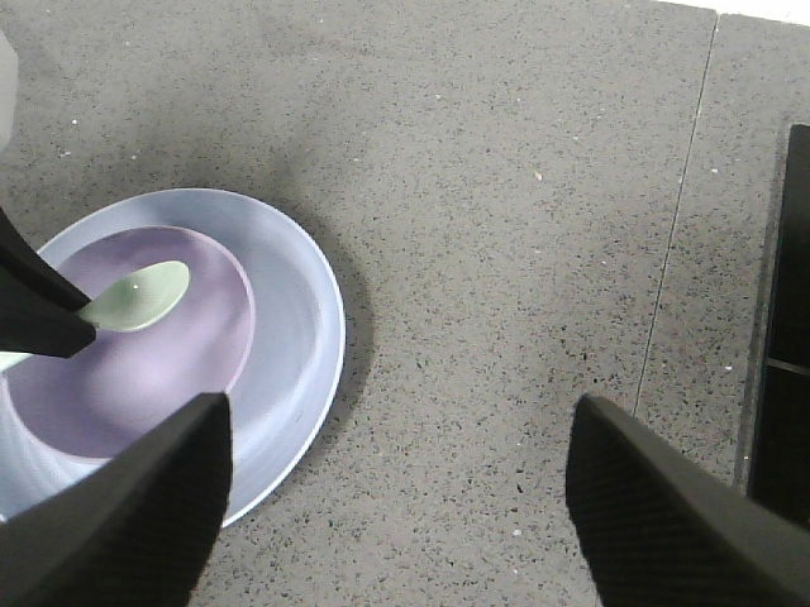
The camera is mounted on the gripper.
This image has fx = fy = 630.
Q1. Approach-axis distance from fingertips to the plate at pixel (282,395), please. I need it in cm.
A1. About 20.9 cm.

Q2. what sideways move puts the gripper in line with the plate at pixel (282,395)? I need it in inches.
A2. Approximately 2.7 in to the left.

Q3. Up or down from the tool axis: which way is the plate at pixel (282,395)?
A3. You'd move down.

